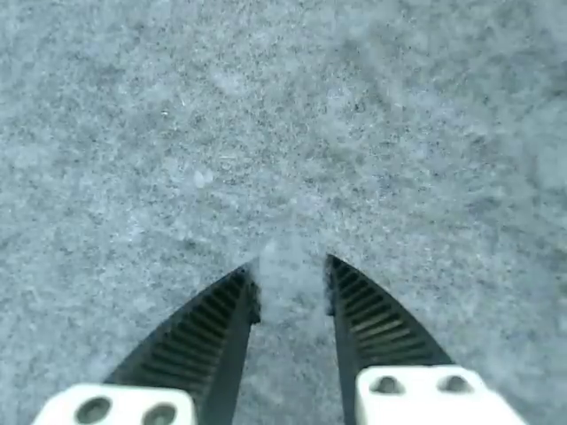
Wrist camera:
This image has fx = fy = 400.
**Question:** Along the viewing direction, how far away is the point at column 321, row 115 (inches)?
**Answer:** 5.5 in

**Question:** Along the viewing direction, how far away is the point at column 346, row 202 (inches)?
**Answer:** 5.4 in

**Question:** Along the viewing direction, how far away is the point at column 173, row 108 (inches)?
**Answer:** 5.7 in

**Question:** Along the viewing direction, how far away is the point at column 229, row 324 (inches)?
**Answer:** 4.0 in

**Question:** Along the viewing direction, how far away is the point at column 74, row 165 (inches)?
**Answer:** 5.8 in

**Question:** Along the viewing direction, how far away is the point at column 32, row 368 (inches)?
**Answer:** 5.6 in

